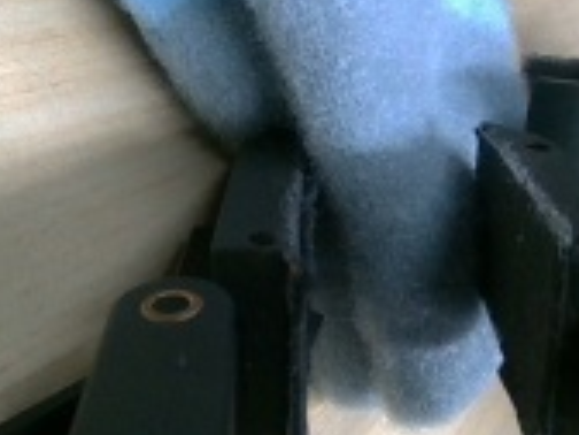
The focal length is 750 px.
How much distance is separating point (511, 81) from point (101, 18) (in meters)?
0.063

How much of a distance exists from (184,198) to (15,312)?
0.077ft

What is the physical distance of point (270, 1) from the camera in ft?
0.256

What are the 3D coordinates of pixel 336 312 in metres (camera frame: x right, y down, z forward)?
(0.006, 0.012, 0.094)

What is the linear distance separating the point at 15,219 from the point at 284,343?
0.031 meters

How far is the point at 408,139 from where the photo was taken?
0.292ft

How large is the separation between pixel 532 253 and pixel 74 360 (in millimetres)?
50

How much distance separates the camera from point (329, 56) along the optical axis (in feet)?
0.266

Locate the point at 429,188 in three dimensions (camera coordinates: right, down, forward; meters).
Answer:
(0.017, -0.004, 0.091)

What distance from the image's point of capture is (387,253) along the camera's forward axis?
8.9 centimetres

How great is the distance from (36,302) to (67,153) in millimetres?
17

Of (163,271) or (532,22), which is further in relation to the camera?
(532,22)

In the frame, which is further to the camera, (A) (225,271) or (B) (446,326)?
(B) (446,326)

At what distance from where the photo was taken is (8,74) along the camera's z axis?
8.0 cm

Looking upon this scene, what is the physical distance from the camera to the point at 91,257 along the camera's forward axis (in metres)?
0.087

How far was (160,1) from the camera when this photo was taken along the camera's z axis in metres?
0.079

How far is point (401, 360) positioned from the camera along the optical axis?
9.2 cm

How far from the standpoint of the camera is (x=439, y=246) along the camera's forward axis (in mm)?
93

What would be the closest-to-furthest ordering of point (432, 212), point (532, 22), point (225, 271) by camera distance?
point (225, 271), point (432, 212), point (532, 22)

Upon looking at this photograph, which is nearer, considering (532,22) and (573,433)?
(573,433)

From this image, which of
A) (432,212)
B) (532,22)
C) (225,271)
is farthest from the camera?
(532,22)

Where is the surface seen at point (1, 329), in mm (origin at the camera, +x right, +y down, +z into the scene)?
(-29, 11, 77)
